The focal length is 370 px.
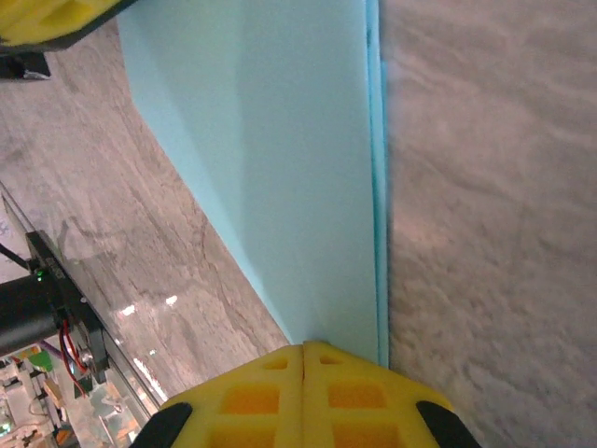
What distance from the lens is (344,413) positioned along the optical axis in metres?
0.060

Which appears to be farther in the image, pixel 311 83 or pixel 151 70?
pixel 151 70

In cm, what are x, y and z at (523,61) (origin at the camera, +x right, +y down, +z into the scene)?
(2.8, -2.1, 4.6)

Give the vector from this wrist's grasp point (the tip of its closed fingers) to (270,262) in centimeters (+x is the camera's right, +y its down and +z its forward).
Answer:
(-0.9, -2.5, 0.2)

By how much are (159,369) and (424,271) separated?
181mm

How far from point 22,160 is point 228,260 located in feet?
1.099

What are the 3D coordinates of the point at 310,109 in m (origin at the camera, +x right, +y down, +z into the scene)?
(0.002, -0.023, 0.071)

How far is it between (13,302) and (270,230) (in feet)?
1.086

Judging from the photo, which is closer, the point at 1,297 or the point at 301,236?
the point at 301,236

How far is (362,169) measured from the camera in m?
0.067

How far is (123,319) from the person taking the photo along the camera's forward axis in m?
0.227

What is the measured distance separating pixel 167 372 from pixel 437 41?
0.639 feet

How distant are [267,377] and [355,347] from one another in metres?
0.021

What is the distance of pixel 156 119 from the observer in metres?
0.121

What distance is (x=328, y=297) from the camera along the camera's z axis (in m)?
0.082

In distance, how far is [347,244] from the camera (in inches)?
2.91

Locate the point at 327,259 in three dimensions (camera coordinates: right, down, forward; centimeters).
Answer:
(0.6, 0.7, 7.9)

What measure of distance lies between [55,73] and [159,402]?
0.640 ft

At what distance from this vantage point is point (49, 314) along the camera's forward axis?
1.071 feet

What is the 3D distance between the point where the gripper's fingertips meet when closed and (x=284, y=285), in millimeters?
21

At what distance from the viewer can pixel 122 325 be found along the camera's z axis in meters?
0.232

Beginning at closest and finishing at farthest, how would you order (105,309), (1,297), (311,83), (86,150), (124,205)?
(311,83), (124,205), (86,150), (105,309), (1,297)

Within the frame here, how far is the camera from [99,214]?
0.201 metres

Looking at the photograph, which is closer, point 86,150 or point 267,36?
point 267,36

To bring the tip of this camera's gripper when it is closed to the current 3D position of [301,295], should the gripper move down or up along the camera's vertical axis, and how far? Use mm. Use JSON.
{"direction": "up", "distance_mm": 18}

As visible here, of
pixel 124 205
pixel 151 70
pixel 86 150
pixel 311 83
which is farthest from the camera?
pixel 86 150

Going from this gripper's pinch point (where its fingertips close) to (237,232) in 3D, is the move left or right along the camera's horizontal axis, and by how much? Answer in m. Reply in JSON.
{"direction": "left", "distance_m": 0.019}
